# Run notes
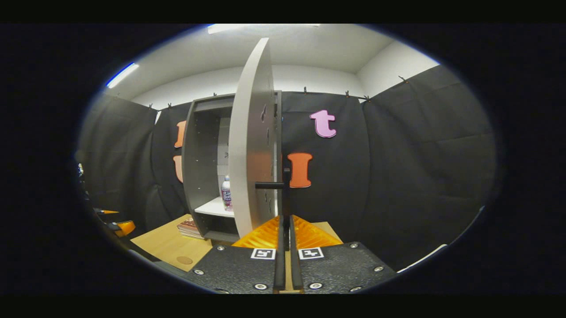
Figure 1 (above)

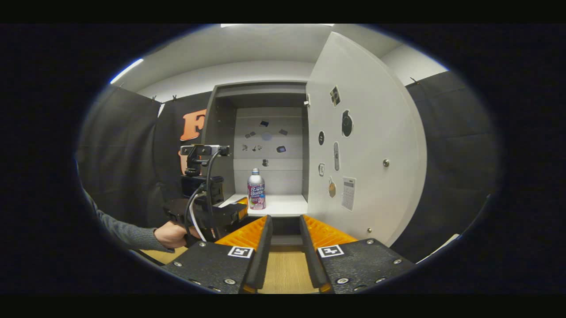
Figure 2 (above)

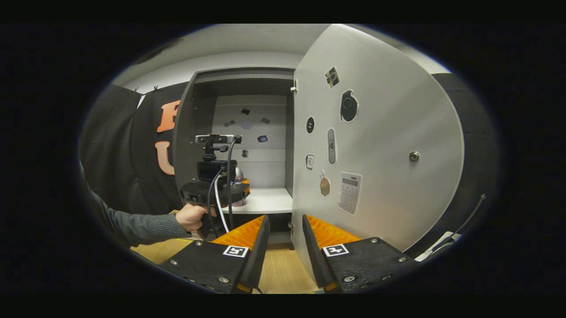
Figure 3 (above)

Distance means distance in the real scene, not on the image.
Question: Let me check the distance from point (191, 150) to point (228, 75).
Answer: Somewhere around 14.2 inches.

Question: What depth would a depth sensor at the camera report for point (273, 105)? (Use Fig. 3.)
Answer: Somewhere near 28.5 inches.

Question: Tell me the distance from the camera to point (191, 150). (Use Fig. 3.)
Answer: 18.1 inches.

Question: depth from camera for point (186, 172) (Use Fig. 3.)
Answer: About 16.5 inches from the camera.

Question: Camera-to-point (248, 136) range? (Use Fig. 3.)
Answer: Depth: 28.6 inches.

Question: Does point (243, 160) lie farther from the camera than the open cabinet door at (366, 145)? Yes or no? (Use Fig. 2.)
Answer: Yes.

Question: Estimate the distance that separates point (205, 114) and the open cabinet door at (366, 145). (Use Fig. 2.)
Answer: About 21.0 inches, straight-line.

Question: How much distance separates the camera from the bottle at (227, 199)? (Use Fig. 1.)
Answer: Somewhere near 22.6 inches.

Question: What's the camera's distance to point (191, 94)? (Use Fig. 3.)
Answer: Roughly 14.8 inches from the viewpoint.

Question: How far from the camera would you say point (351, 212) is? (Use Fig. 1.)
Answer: Approximately 42.6 inches.

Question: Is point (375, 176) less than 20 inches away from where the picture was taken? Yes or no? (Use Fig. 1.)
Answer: No.

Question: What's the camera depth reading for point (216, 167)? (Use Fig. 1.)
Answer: It's about 32.1 inches away.

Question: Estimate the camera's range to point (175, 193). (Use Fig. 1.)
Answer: The camera is 39.3 inches from point (175, 193).

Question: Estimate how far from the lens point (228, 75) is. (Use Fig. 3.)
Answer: The depth is 15.9 inches.

